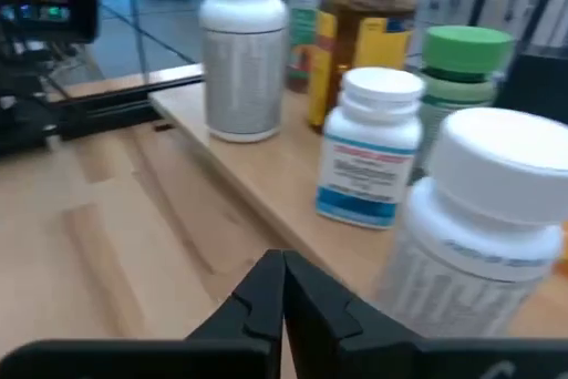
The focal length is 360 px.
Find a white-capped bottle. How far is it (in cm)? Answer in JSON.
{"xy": [245, 23], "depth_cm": 24.7}
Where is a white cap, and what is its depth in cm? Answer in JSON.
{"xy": [515, 164], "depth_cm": 10.6}
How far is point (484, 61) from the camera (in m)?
0.201
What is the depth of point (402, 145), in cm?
18.6
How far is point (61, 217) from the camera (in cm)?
29.5
